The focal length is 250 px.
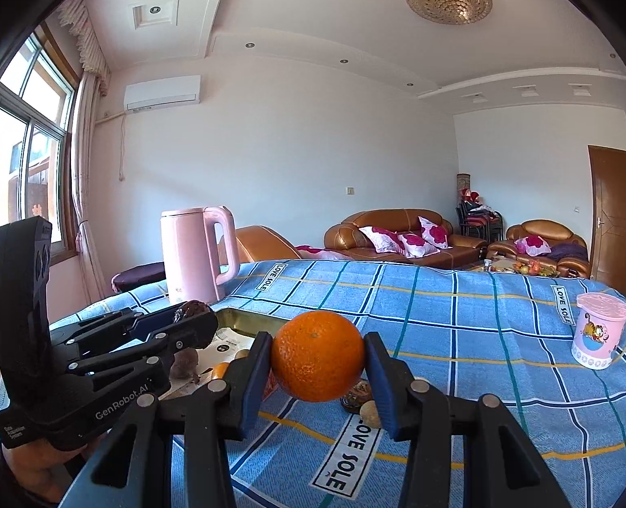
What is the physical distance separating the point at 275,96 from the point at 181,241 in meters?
2.58

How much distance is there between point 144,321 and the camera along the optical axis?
15.0cm

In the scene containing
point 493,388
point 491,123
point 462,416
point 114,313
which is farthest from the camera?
point 491,123

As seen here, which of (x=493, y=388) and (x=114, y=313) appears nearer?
(x=114, y=313)

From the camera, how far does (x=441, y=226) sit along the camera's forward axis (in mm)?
3168

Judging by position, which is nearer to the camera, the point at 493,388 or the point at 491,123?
the point at 493,388

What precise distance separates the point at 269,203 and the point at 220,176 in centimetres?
57.6

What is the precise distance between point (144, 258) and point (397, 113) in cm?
373.9

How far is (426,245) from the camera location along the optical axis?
2.57 m

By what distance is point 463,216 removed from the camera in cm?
349.4

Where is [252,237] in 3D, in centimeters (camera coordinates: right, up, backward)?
(-35.7, 10.2, -144.2)

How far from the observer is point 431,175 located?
139.25 inches

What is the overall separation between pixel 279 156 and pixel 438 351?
2.57 metres

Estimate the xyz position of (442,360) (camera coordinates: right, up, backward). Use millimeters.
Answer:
(163, -131, -262)

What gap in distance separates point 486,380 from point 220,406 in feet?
0.92

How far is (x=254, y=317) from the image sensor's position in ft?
1.16

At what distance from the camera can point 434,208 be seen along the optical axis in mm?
3597

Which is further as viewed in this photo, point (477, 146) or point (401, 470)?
point (477, 146)

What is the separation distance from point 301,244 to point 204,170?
1.30 meters

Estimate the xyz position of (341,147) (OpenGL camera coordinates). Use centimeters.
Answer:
(33.5, 130.0, -281.3)

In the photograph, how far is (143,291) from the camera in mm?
523

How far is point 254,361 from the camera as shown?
0.09 meters

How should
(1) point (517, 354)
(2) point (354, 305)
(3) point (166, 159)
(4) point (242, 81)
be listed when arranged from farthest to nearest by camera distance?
(4) point (242, 81), (3) point (166, 159), (2) point (354, 305), (1) point (517, 354)
